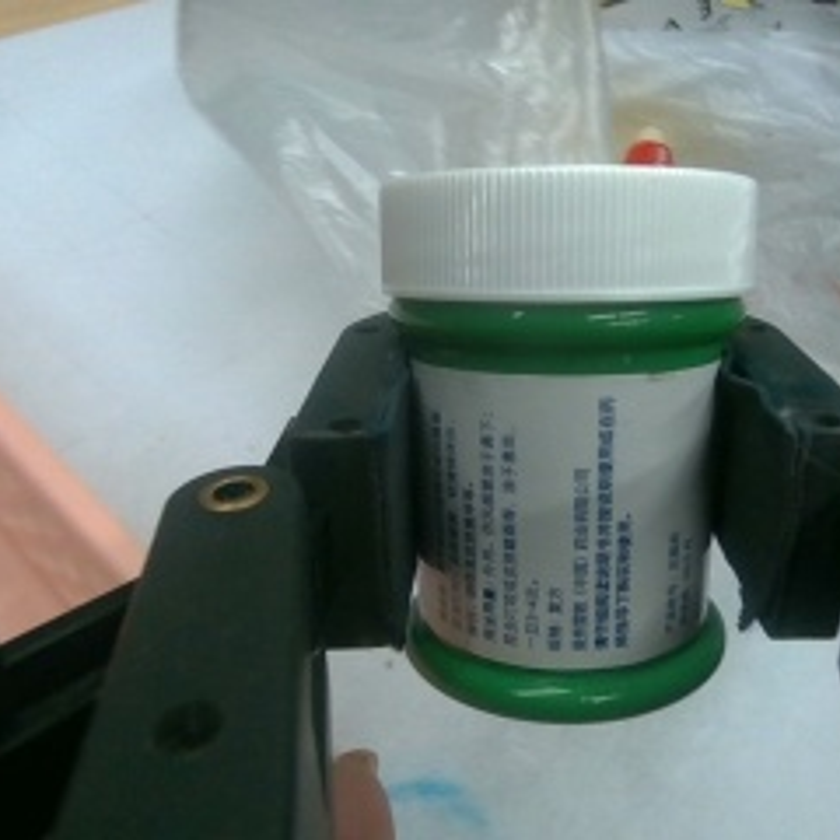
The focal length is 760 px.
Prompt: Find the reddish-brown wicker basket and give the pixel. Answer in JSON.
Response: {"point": null}

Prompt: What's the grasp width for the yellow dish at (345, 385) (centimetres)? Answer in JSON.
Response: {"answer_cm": null}

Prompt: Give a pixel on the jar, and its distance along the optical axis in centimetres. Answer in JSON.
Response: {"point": [565, 474], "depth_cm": 8.8}

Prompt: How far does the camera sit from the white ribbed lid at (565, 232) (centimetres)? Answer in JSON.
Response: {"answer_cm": 8.2}

